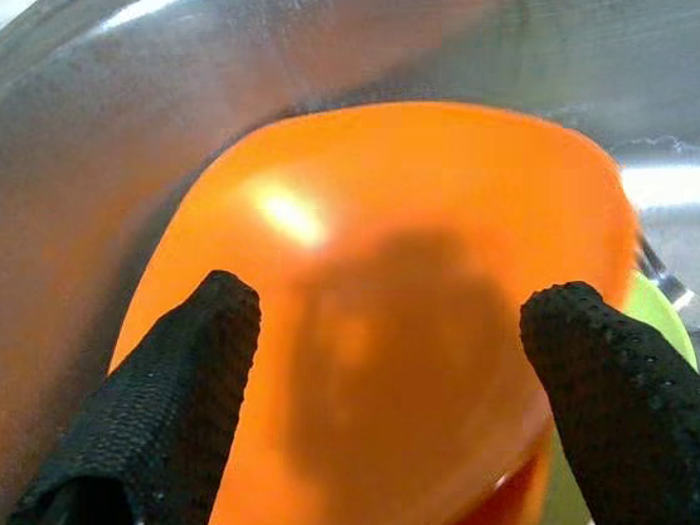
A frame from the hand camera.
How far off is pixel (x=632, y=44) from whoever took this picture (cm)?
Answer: 23.1 centimetres
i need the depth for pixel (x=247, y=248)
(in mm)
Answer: 243 millimetres
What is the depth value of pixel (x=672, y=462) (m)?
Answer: 0.060 metres
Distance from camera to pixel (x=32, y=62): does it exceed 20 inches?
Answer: no
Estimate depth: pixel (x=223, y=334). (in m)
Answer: 0.083 metres
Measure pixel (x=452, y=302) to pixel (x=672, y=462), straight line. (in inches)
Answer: 4.9 inches
